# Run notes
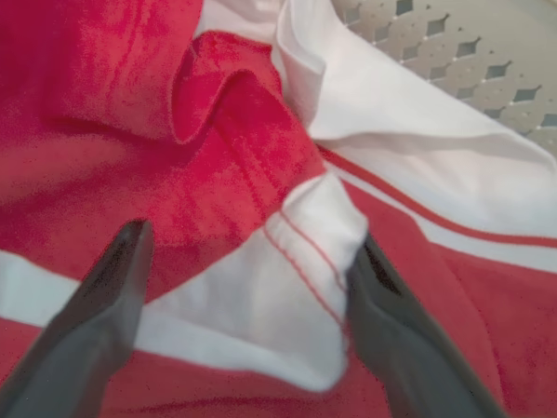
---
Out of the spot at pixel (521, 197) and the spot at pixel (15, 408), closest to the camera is the spot at pixel (15, 408).
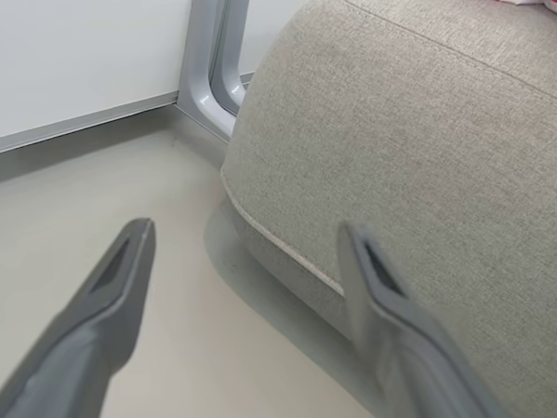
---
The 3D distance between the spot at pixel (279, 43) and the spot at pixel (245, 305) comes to 28 cm.
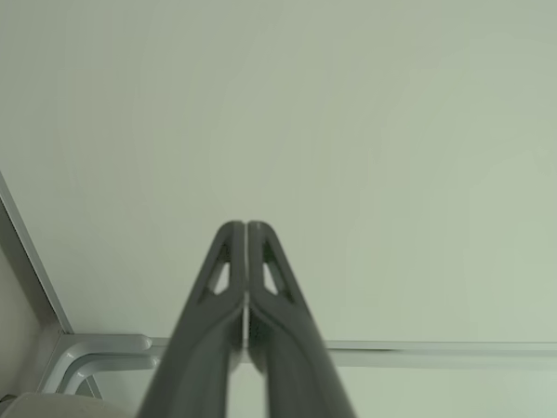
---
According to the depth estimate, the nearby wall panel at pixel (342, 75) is 57 cm from the camera.
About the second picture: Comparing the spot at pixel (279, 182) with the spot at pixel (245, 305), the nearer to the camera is the spot at pixel (279, 182).
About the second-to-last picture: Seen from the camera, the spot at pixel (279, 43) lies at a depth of 40 cm.
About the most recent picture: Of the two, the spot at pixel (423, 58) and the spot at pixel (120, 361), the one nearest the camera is the spot at pixel (423, 58).
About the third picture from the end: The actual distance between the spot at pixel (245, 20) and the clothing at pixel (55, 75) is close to 6 cm.
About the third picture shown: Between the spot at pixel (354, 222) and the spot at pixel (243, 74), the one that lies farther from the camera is the spot at pixel (354, 222).
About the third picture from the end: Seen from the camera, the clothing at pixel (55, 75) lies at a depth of 11 cm.
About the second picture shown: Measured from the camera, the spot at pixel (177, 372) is 43 cm away.
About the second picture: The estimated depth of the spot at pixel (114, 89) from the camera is 57 cm.
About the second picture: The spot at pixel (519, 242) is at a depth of 31 cm.
